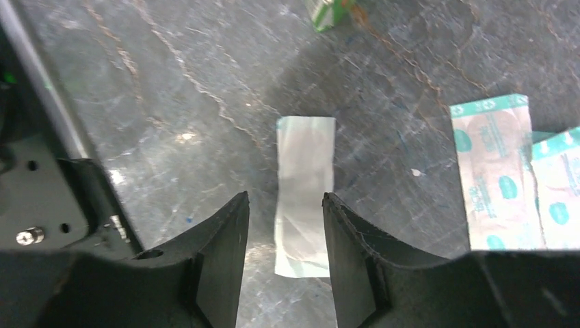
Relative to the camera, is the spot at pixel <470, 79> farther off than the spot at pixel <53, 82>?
no

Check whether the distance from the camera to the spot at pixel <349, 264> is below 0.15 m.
yes

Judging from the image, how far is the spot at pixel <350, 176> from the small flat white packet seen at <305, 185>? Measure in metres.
~0.025 m

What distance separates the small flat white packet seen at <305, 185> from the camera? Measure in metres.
~0.161 m

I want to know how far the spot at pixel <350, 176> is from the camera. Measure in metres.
~0.158 m

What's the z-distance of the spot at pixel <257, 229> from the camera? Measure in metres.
~0.167 m

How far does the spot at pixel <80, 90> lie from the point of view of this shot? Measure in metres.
~0.169 m

